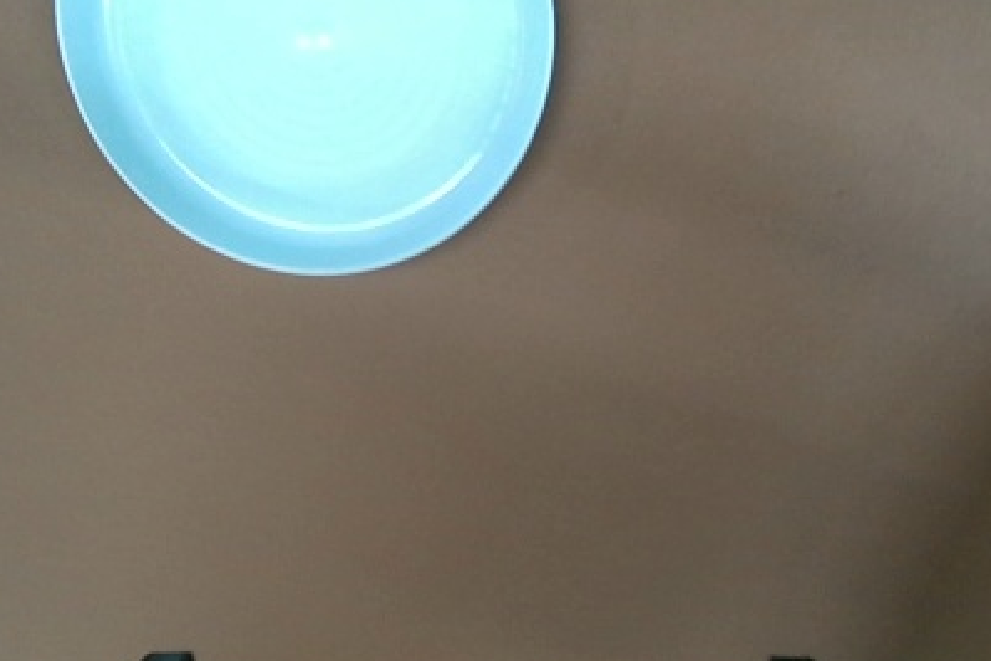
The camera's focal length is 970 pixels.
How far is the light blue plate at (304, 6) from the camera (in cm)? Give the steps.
Physical size ≈ 18.3 cm
Opposite edges: (58, 13), (552, 13)
Size in the image = 552 - 58 = 494 px
Depth = focal length * physical size / size in the image = 970 * 18.3 / 494 = 35.9 cm
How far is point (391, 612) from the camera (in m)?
0.458
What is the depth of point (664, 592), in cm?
46.0
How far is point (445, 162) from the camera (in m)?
0.386
